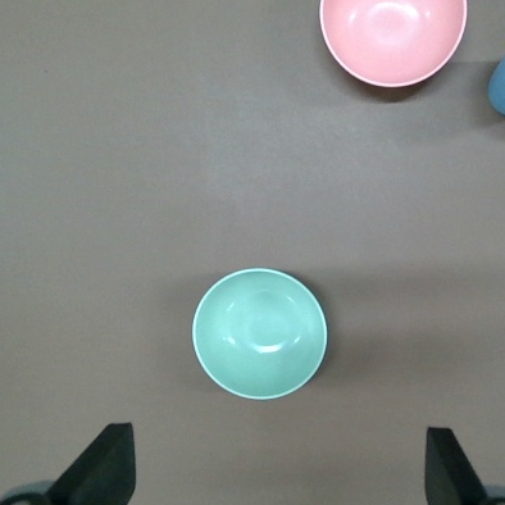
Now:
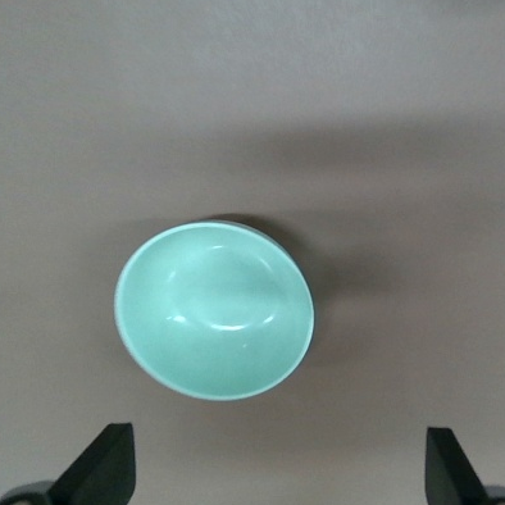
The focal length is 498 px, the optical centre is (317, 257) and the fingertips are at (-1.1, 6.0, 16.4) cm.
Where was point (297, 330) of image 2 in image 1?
[314, 350]
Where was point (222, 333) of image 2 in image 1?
[259, 352]
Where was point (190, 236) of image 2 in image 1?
[247, 280]
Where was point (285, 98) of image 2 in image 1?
[310, 194]
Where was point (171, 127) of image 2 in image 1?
[235, 212]
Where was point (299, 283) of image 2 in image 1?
[319, 318]
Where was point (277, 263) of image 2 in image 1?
[305, 304]
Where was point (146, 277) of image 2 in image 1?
[214, 305]
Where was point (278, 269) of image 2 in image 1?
[306, 308]
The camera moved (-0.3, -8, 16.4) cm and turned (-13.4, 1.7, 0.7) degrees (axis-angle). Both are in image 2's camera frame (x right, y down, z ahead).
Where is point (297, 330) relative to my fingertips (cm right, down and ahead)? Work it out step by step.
In image 1: (314, 350)
Lens distortion: small
With the camera's turn undone = (314, 350) rotated by (13.4, -1.7, -0.7) degrees = (300, 233)
Disparity in y = 233 - 330 = -97 px
Pixels from centre = 233 - 257 = -24 px
Depth = (focal length * move down - pixels from centre * move ahead) / disparity = (498 * (-8) - (-24) * 16.4) / (-97) = (-3984 - (-393.6)) / (-97) = -3590.4 / (-97) = 37.0 cm
Right of the camera = (x - centre x) * depth / focal length = (297 - 317) * 37.0 / 498 = -1.5 cm
Down from the camera = (y - centre y) * depth / focal length = (330 - 257) * 37.0 / 498 = 5.4 cm
From the fingertips = (right, down, depth) - fingertips = (-1.5, 5.4, 37.0) - (-1.1, 6.0, 16.4) = (-0.4, -0.6, 20.6) cm
If I closed now, would that point be between the fingertips? no
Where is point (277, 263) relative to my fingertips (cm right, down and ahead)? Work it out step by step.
In image 1: (305, 304)
Lens distortion: small
With the camera's turn undone = (305, 304) rotated by (13.4, -1.7, -0.7) degrees = (290, 187)
Disparity in y = 187 - 263 = -76 px
Pixels from centre = 187 - 257 = -70 px
Depth = (focal length * move down - pixels from centre * move ahead) / disparity = (498 * (-8) - (-70) * 16.4) / (-76) = (-3984 - (-1148)) / (-76) = -2836 / (-76) = 37.3 cm
Right of the camera = (x - centre x) * depth / focal length = (277 - 317) * 37.3 / 498 = -3.0 cm
Down from the camera = (y - centre y) * depth / focal length = (263 - 257) * 37.3 / 498 = 0.4 cm
From the fingertips = (right, down, depth) - fingertips = (-3.0, 0.4, 37.3) - (-1.1, 6.0, 16.4) = (-1.9, -5.6, 20.9) cm
If I closed now, would that point be between the fingertips? no
